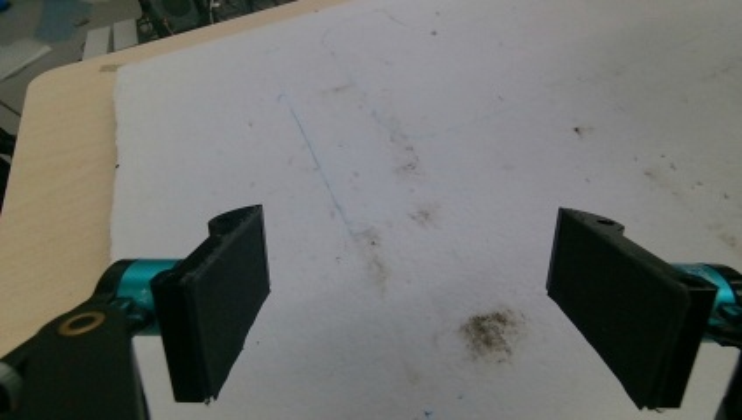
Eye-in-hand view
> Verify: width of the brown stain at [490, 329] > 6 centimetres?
no
